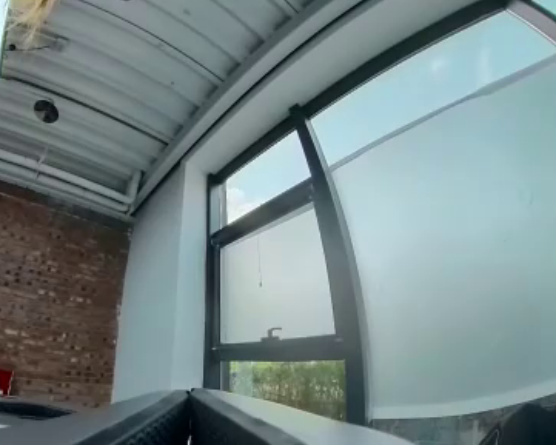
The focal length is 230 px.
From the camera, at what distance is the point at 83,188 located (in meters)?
1.61

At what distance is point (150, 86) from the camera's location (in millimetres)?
1443

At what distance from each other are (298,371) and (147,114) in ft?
6.70

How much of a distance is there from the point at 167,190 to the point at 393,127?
1.69m

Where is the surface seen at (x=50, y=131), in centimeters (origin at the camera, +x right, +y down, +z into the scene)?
(-179.5, -90.8, 133.5)

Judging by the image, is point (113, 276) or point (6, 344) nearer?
point (6, 344)

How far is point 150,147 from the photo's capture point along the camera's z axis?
187.0 cm

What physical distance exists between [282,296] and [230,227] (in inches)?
24.79

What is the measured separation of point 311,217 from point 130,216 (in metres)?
1.86

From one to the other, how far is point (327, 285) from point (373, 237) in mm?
306

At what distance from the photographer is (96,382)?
123.1cm

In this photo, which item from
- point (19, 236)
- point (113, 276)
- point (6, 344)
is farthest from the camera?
point (113, 276)

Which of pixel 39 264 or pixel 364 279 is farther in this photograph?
pixel 39 264

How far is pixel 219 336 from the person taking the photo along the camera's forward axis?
4.315 feet

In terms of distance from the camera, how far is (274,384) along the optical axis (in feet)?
3.49

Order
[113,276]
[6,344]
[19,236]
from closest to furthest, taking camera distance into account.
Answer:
1. [6,344]
2. [19,236]
3. [113,276]

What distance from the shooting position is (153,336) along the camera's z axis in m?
1.24

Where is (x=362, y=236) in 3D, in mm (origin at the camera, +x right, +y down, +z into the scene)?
(403, 57, 1150)

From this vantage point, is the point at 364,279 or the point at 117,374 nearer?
the point at 364,279

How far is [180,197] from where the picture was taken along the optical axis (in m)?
1.66

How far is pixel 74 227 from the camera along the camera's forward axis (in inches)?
63.59

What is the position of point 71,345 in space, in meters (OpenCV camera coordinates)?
(-1.628, 0.968, 1.194)

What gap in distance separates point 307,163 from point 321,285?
28.98 inches
